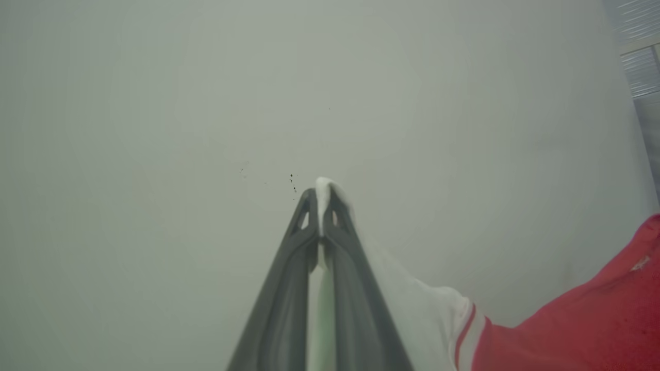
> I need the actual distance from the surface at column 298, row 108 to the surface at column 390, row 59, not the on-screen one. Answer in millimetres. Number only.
177
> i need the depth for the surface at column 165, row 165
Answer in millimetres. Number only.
370
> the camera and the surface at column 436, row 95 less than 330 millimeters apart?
no
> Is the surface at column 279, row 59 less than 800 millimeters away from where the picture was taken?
yes
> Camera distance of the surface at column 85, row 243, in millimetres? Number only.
352
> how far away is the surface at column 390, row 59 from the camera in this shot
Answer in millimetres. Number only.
420
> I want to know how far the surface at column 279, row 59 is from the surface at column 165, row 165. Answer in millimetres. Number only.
236
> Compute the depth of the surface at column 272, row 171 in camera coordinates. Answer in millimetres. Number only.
405
